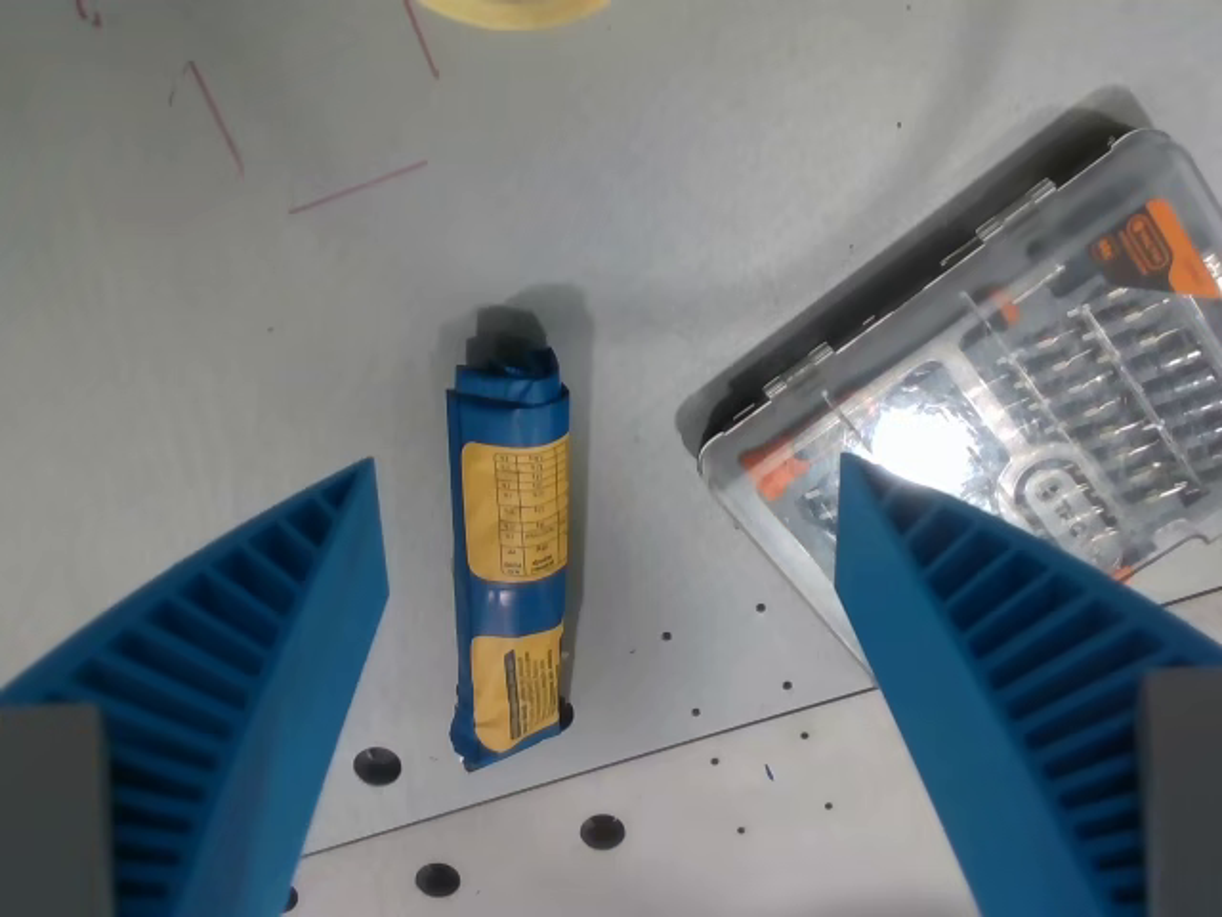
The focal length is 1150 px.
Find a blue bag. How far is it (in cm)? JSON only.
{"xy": [512, 581], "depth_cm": 37.9}
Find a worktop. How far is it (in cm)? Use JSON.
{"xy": [764, 249], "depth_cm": 36.3}
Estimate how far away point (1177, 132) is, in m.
0.352
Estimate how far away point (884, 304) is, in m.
0.367
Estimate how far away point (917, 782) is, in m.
0.457
